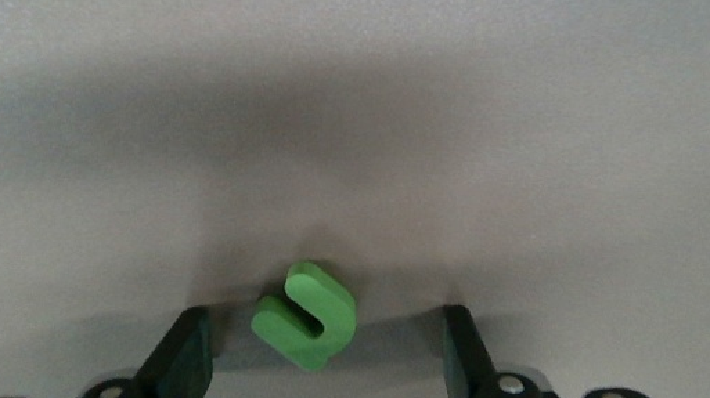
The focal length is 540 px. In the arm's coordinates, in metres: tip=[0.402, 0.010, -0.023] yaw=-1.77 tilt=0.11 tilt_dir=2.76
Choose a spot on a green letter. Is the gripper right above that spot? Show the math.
Green letter: at (334, 322)
Spot straight below the gripper: (326, 326)
Error right in the picture ~ 0.004 m
Error up in the picture ~ 0.015 m
Picture right, in the arm's axes = (cos(yaw), sin(yaw)) = (cos(-1.77), sin(-1.77)) = (-0.198, -0.980)
Picture up, in the arm's axes = (-sin(yaw), cos(yaw)) = (0.980, -0.198)
Move = error right * picture right + error up * picture up = 0.004 * (-0.198, -0.980) + 0.015 * (0.980, -0.198) = (0.014, -0.007) m
Goal = tip + move = (0.402, 0.010) + (0.014, -0.007) = (0.416, 0.003) m
Distance to move = sqrt(0.014**2 + (-0.007)**2) = 0.016 m
Lined up (within 0.02 m)? 0.016 < 0.02, so yes
